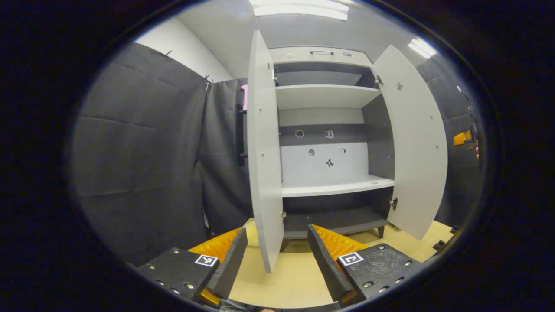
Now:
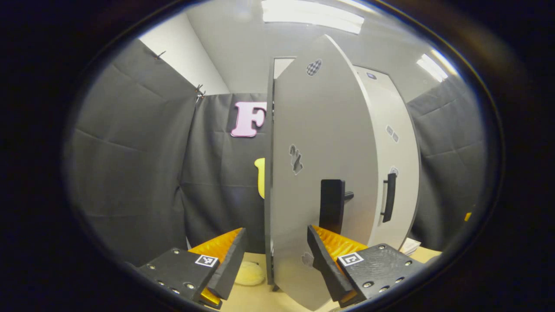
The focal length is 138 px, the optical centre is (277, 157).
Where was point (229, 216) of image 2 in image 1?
[241, 180]
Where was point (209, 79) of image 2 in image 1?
[213, 69]
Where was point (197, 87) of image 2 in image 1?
[205, 77]
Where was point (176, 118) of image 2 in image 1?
[190, 102]
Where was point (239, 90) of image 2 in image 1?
[241, 76]
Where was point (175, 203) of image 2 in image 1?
[194, 173]
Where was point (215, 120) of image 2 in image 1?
[225, 101]
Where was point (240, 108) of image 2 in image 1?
[246, 90]
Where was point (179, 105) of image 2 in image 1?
[192, 92]
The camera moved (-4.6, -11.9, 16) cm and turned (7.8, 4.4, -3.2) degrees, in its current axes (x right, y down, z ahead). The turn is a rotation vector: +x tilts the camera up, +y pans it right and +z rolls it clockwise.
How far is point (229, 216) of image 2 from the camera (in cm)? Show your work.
Match in image 1: (241, 180)
Lens distortion: too large to triangulate
Depth by eye ~ 75.1 cm
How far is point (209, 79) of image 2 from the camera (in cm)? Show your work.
Match in image 1: (213, 69)
Lens distortion: too large to triangulate
Depth by eye ~ 181.8 cm
